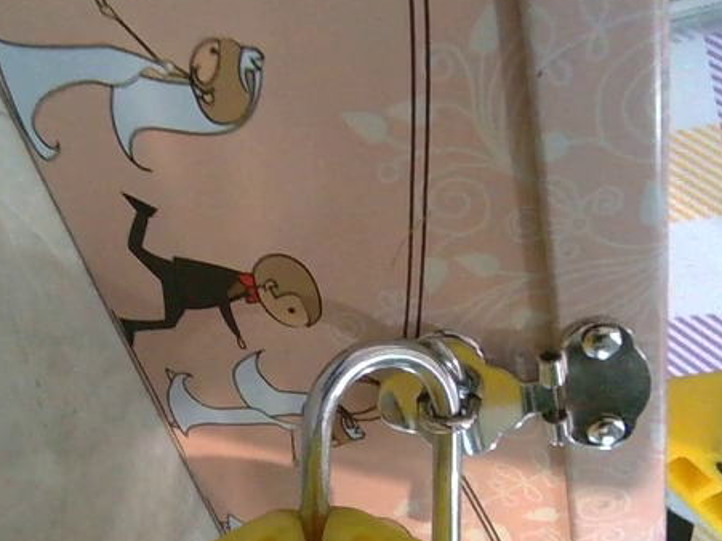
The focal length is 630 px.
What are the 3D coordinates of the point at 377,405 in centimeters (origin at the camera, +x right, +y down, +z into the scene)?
(0.3, 2.3, 10.4)

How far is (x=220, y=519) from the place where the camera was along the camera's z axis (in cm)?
12.9

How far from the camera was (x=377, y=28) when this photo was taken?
79 mm

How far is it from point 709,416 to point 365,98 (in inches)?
6.05

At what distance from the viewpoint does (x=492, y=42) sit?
3.06 inches

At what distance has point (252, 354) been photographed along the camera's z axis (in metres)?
0.105

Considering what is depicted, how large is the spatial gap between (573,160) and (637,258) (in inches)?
0.65

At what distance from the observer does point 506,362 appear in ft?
0.322

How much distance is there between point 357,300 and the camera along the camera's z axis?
0.097m

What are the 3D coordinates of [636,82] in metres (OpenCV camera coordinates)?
(0.032, -0.022, 0.077)

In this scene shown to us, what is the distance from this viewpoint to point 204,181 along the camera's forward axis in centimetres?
9.1

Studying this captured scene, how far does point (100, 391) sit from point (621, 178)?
0.084m

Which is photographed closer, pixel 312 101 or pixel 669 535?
pixel 312 101

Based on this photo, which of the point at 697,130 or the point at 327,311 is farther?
the point at 697,130

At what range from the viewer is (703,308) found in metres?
0.582

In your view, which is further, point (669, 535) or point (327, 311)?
point (669, 535)

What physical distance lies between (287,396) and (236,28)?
60 mm
